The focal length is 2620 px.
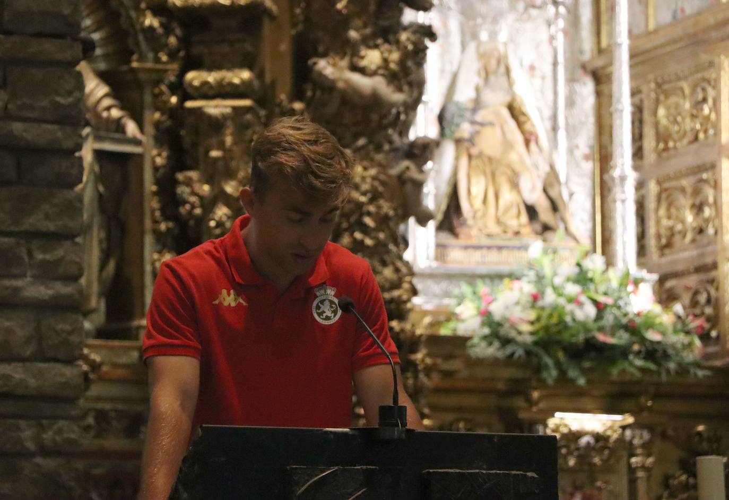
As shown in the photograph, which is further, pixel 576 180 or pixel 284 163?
pixel 576 180

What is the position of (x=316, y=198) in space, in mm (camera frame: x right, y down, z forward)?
(-88, -93, 4784)

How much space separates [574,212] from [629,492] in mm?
5880

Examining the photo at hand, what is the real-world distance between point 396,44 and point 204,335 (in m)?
4.74

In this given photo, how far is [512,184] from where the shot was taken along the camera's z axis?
1925cm

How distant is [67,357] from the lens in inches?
295

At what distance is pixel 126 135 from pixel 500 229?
31.0 feet

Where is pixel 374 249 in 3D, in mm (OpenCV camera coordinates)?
(35, -1, 9437)

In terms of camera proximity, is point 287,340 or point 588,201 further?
point 588,201

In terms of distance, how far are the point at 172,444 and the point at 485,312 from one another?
358 inches

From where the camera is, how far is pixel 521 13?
65.5ft

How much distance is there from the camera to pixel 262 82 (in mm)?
9582

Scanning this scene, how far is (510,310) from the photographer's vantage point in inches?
539

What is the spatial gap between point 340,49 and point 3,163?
2475 millimetres

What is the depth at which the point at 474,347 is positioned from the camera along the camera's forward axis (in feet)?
43.8

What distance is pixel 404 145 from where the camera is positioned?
9.87 meters

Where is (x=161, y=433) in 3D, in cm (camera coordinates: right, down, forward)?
(-37, 34, 482)

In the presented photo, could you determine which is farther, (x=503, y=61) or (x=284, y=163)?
(x=503, y=61)

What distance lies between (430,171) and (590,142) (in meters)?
9.33

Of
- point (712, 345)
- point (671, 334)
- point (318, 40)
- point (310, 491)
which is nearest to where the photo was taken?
point (310, 491)

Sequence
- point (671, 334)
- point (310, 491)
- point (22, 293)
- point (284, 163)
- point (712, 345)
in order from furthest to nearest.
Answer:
point (712, 345) → point (671, 334) → point (22, 293) → point (284, 163) → point (310, 491)

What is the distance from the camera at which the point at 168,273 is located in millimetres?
5138

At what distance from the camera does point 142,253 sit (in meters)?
9.79
